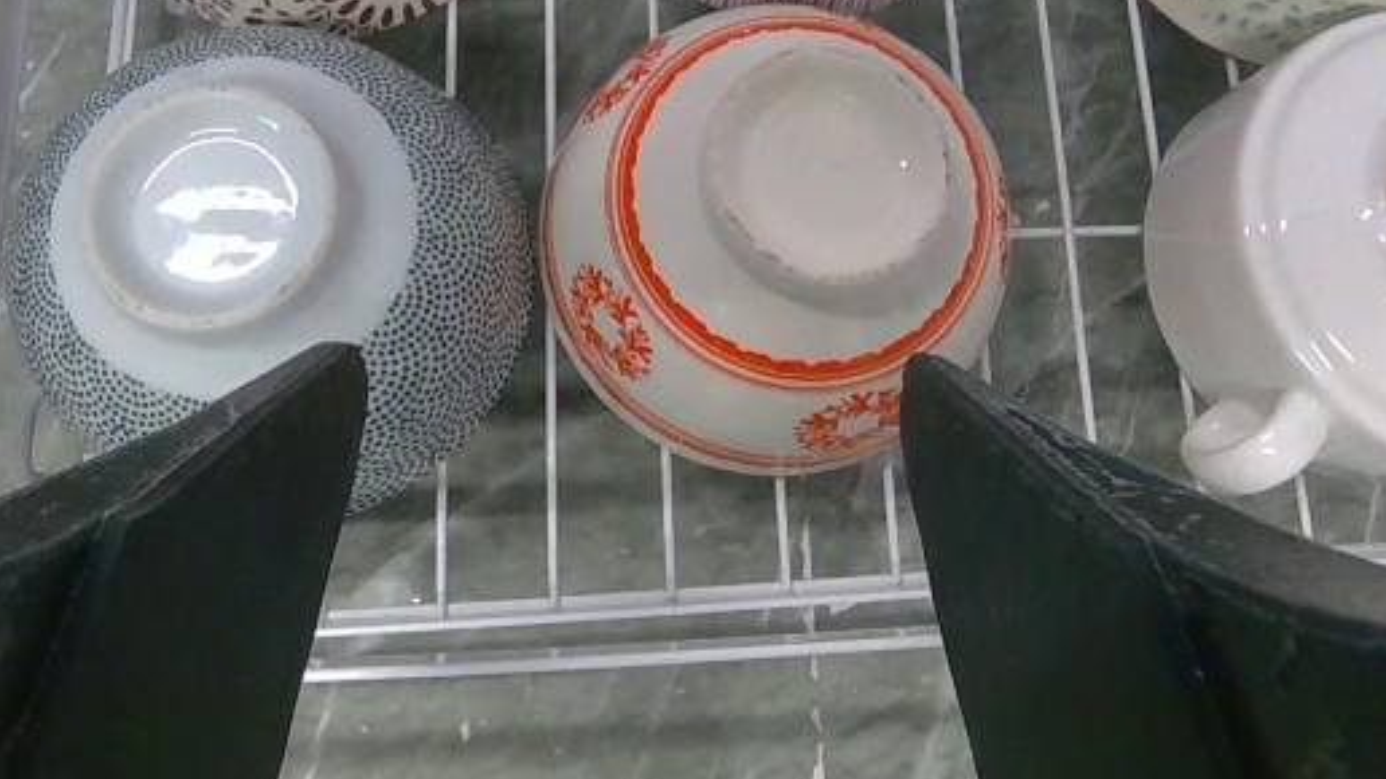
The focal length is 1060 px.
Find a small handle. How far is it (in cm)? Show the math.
Position in the image: (1255, 447)
Endpoints: (1252, 409), (1261, 489)
Span in pixels = sqrt((1261 - 1252)^2 + (489 - 409)^2) = 81 px
Real span: about 1.8 cm
Distance = focal length * real span / span in pixels = 1060 * 1.8 / 81 = 23.6 cm
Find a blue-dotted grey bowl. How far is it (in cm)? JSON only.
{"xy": [267, 243], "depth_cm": 19.3}
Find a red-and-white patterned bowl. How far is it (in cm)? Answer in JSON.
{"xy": [777, 229], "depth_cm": 19.8}
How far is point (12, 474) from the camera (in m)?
0.277
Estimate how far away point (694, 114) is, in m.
0.216
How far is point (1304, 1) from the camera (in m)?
0.259
